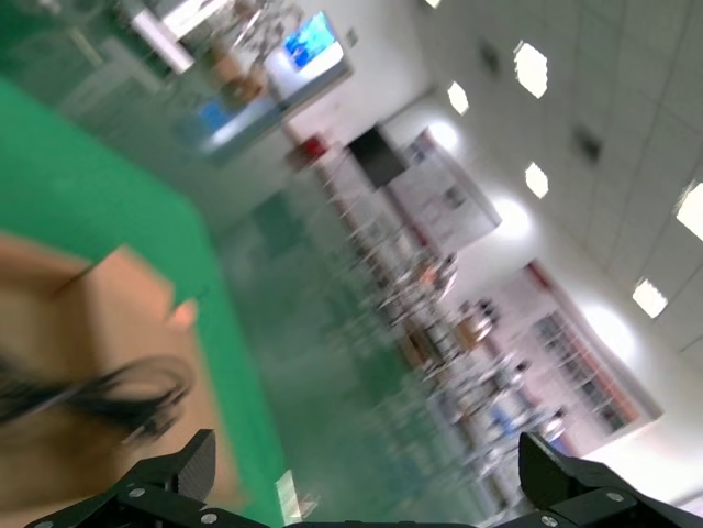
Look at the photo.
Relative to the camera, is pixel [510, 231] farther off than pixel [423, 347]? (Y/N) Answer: Y
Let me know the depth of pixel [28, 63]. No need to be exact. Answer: 222 centimetres
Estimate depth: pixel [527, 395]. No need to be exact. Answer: 481 centimetres
